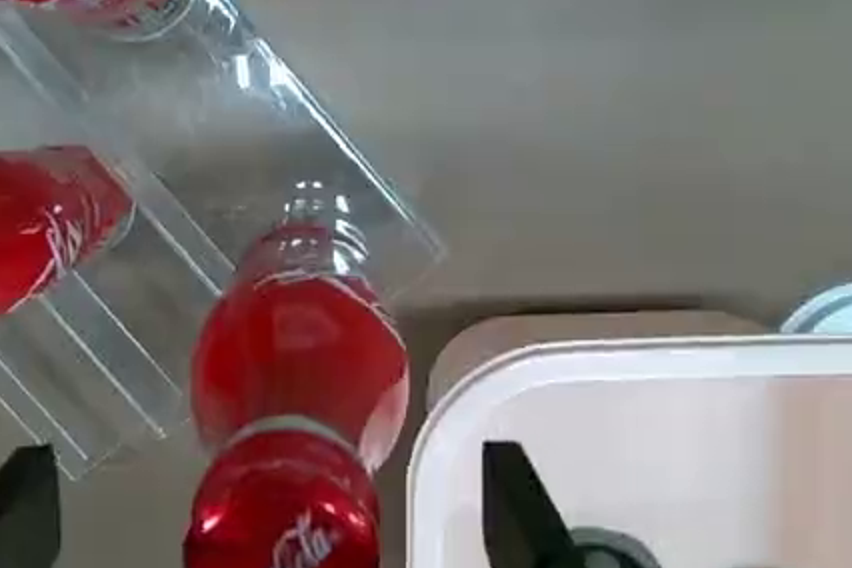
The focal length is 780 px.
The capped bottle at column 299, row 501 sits 49 millimetres from the gripper's fingertips.
